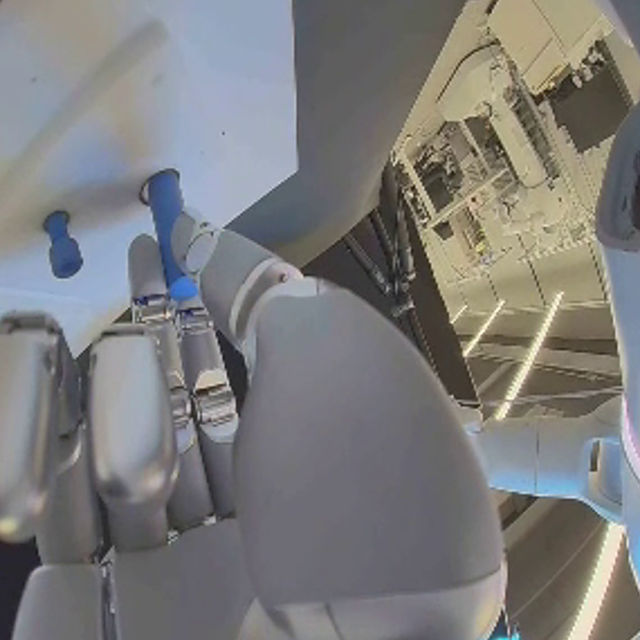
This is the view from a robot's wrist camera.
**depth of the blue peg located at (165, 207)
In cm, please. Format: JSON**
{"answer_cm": 11.5}

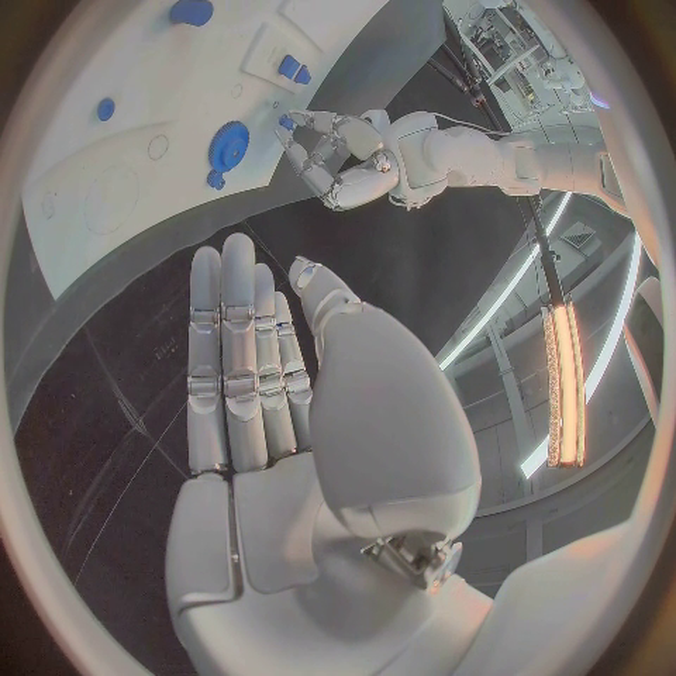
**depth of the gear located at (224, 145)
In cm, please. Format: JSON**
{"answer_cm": 16.8}

